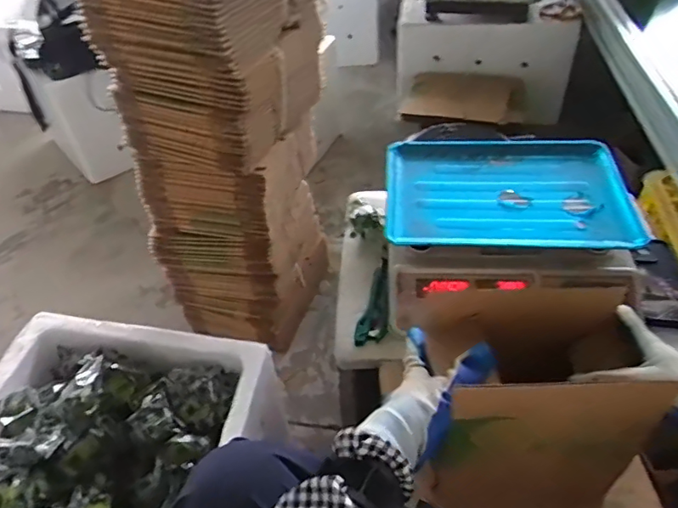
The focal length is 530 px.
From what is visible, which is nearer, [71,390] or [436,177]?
[71,390]

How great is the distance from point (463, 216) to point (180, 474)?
0.529m

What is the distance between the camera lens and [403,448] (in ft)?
1.376

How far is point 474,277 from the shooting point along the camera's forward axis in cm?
72.7

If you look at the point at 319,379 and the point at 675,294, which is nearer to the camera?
the point at 675,294

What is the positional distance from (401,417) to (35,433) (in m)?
0.531

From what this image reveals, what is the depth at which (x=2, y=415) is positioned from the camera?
714 millimetres

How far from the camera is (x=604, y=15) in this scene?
205.2 cm

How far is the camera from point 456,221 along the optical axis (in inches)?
30.73

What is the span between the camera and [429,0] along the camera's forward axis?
6.091 ft

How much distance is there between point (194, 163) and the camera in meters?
0.835

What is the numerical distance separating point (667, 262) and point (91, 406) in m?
0.872

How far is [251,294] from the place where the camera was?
101.8 cm

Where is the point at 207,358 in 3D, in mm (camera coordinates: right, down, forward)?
(-190, 152, 768)

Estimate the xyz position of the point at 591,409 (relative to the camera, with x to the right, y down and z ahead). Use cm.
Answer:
(21.1, 13.0, 44.3)

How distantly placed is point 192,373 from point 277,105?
42.6cm

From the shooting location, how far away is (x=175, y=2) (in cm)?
60.8

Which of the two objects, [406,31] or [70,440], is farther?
[406,31]

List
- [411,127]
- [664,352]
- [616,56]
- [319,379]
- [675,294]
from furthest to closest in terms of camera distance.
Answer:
[616,56]
[411,127]
[319,379]
[675,294]
[664,352]

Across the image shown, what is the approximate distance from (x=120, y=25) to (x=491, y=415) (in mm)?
642

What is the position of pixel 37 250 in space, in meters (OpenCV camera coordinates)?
(-0.848, -0.011, 1.493)

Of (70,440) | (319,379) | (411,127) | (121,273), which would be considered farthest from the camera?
(411,127)

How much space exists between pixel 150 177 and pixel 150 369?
0.313m
